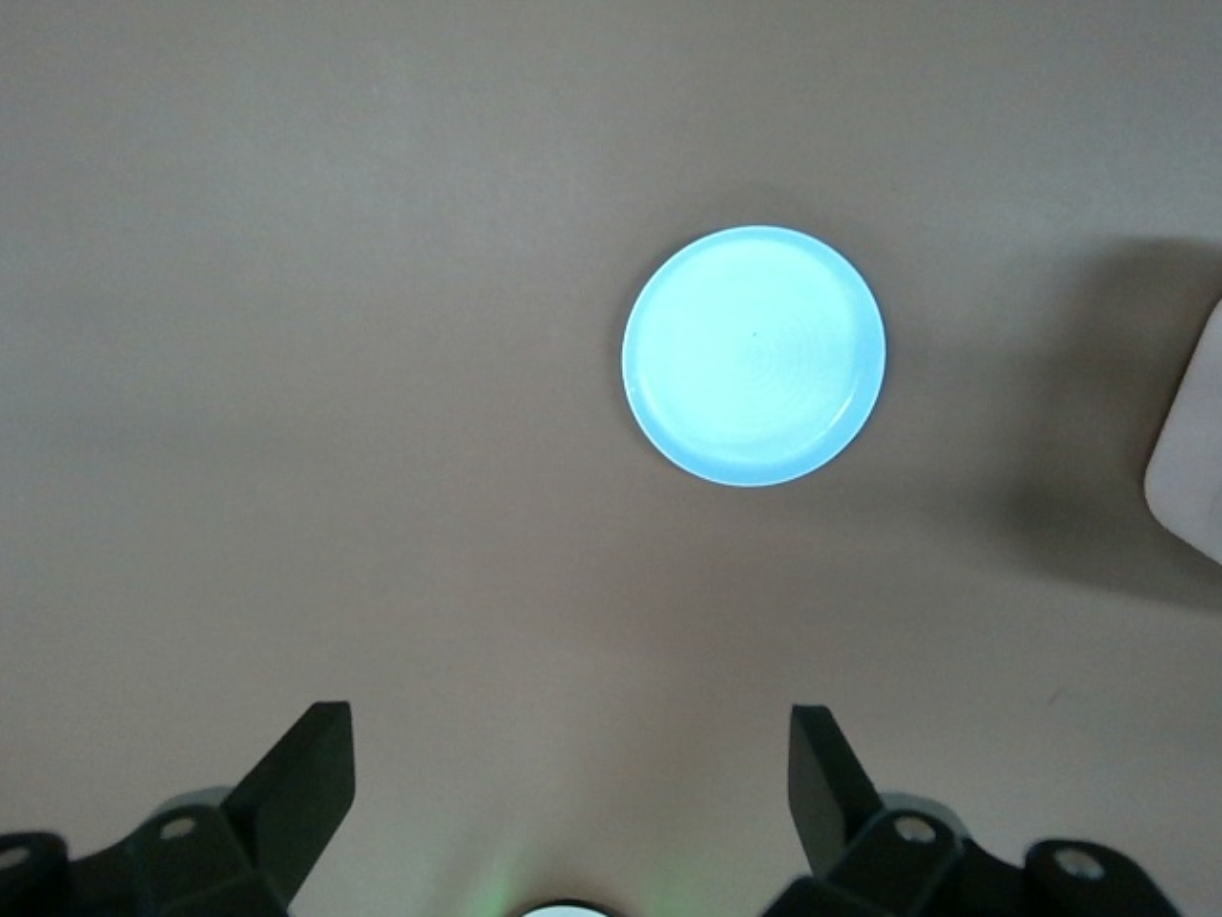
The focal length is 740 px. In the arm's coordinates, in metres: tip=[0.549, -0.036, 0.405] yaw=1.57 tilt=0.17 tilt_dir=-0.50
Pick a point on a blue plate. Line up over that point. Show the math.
Blue plate: at (753, 339)
Spot straight below the gripper: (646, 425)
Gap right in the picture ≈ 0.077 m
Gap up in the picture ≈ 0.061 m
Picture right, in the arm's axes = (cos(yaw), sin(yaw)) = (cos(1.57), sin(1.57)) = (0.001, 1.000)
Picture up, in the arm's axes = (-sin(yaw), cos(yaw)) = (-1.000, 0.001)
Move = gap right · picture right + gap up · picture up = 0.077 · (0.001, 1.000) + 0.061 · (-1.000, 0.001) = (-0.061, 0.077) m
New position = tip + move = (0.549, -0.036) + (-0.061, 0.077) = (0.488, 0.041) m
Distance to move = √((-0.061)² + 0.077²) = 0.098 m
Lined up before the move (within 0.02 m)? 0.098 ≥ 0.02, so no
